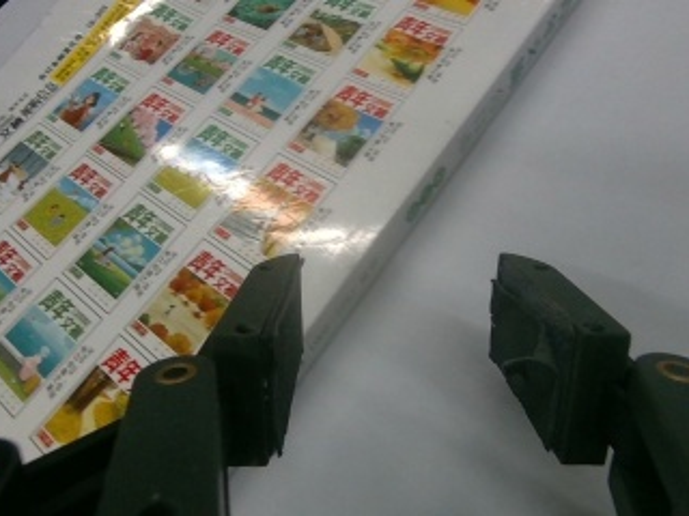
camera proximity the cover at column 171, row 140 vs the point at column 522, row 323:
The point at column 522, row 323.
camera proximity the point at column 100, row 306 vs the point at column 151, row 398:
The point at column 151, row 398.
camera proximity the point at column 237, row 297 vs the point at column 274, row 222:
The point at column 237, row 297.
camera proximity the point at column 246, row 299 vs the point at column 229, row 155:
The point at column 246, row 299.
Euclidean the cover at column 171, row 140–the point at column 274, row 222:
0.05m.
